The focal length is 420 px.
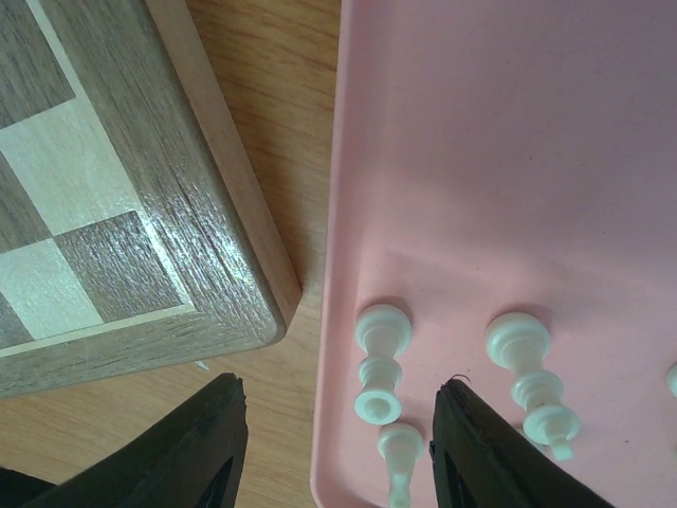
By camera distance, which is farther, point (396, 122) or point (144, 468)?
point (396, 122)

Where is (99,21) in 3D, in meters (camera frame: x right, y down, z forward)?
(-0.055, -0.053, 0.094)

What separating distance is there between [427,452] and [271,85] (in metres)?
0.146

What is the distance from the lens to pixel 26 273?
0.128 m

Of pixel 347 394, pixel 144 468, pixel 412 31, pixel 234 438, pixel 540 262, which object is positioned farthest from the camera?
pixel 347 394

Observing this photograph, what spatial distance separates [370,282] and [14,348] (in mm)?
125

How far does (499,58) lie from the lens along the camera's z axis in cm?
10.4

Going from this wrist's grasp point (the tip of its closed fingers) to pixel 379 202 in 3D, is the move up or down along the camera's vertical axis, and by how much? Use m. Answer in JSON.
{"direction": "up", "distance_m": 0.049}

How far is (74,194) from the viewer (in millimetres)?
114

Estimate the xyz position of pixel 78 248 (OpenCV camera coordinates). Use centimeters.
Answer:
(-7.7, -0.2, 12.1)

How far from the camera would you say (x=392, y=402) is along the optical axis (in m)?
0.107

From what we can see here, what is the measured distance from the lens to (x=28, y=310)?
5.27 inches

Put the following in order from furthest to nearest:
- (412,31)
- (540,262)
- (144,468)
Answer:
1. (540,262)
2. (412,31)
3. (144,468)

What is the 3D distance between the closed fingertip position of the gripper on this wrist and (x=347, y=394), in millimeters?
64

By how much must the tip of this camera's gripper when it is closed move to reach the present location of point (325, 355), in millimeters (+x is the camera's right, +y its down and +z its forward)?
(-6, -1, 41)

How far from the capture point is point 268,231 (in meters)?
0.129

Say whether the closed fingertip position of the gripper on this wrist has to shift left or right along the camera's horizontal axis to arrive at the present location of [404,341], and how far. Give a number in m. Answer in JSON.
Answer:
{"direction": "right", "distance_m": 0.021}

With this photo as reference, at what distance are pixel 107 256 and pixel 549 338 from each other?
0.454 feet

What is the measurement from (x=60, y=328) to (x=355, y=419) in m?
0.109

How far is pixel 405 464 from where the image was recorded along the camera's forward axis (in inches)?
5.79

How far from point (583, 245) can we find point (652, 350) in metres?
0.045

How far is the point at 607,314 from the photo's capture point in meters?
0.128

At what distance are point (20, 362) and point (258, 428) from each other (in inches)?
3.61

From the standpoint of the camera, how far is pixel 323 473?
0.167 m

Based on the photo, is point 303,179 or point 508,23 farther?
point 303,179

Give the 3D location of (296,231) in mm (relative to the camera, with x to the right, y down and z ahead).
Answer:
(-14, -7, 135)

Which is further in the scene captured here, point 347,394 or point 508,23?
point 347,394
